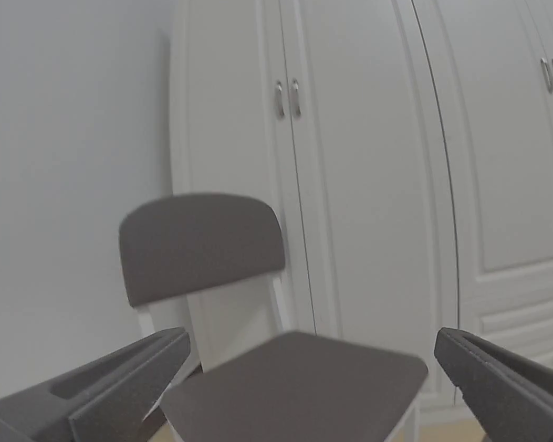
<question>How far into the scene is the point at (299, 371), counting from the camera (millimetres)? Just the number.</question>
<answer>487</answer>
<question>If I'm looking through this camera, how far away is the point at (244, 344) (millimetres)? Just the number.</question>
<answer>795</answer>
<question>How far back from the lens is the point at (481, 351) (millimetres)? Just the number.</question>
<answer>62</answer>
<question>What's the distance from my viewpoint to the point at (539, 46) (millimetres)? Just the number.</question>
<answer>468</answer>
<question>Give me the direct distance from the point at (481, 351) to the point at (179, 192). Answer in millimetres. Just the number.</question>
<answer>846</answer>
